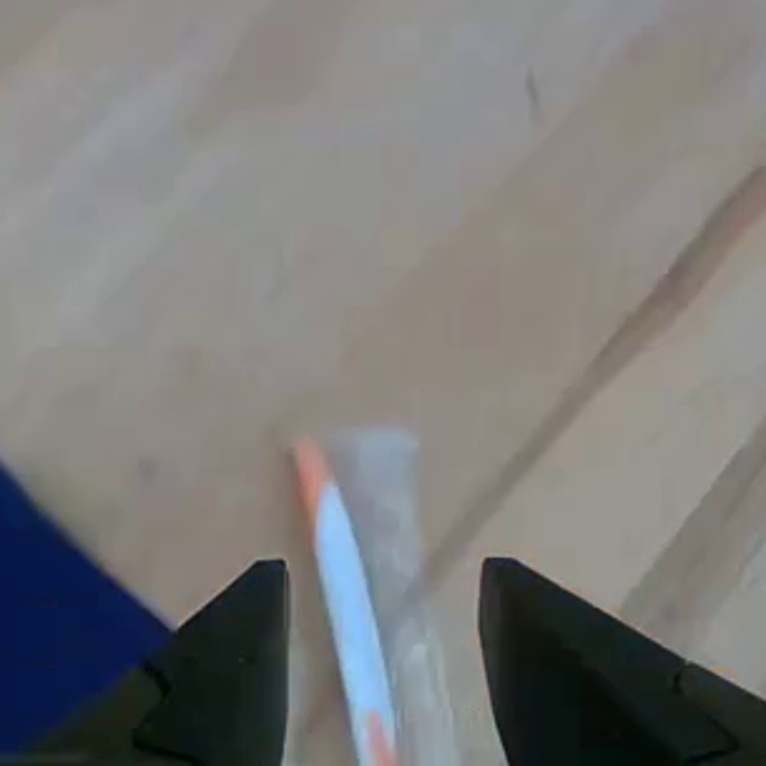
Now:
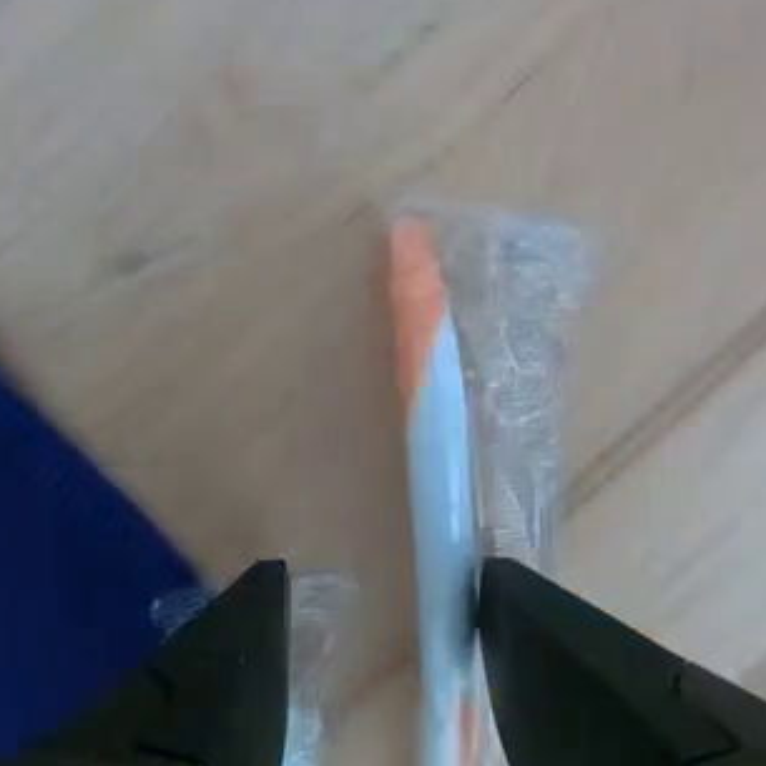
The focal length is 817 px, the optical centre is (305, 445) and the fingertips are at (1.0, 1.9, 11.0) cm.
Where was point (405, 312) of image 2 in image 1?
[306, 482]
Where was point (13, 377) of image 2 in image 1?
[79, 539]
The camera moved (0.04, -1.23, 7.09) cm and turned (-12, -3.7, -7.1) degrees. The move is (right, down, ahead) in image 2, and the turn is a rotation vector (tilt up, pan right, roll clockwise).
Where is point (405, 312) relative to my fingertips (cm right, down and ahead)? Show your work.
In image 1: (306, 482)
Lens distortion: small
Without the rotation = (306, 482) rotated by (12, 3.7, 7.1) degrees = (365, 313)
Disparity in x = 365 - 405 = -40 px
Pixels from centre = 365 - 305 = 60 px
Depth = (focal length * move right - pixels from centre * move ahead) / disparity = (817 * 0.04 - 60 * 7.09) / (-40) = (32.68 - 425.4) / (-40) = -392.72 / (-40) = 9.8 cm
Right of the camera = (x - centre x) * depth / focal length = (405 - 305) * 9.8 / 817 = 1.2 cm
Down from the camera = (y - centre y) * depth / focal length = (312 - 445) * 9.8 / 817 = -1.6 cm
From the fingertips = (right, down, depth) - fingertips = (1.2, -1.6, 9.8) - (1.0, 1.9, 11.0) = (0.2, -3.5, -1.2) cm
Would the fingertips close on that exact spot? no
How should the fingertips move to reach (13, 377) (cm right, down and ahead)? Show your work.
In image 1: (79, 539)
Lens distortion: small
Without the rotation = (79, 539) rotated by (12, 3.7, 7.1) degrees = (136, 342)
Disparity in x = 136 - 13 = 123 px
Pixels from centre = 136 - 305 = -169 px
Depth = (focal length * move right - pixels from centre * move ahead) / disparity = (817 * 0.04 - (-169) * 7.09) / 123 = (32.68 - (-1198.21)) / 123 = 1230.89 / 123 = 10.0 cm
Right of the camera = (x - centre x) * depth / focal length = (13 - 305) * 10.0 / 817 = -3.6 cm
Down from the camera = (y - centre y) * depth / focal length = (377 - 445) * 10.0 / 817 = -0.8 cm
From the fingertips = (right, down, depth) - fingertips = (-3.6, -0.8, 10.0) - (1.0, 1.9, 11.0) = (-4.6, -2.7, -1.0) cm
Would the fingertips close on that exact spot? no
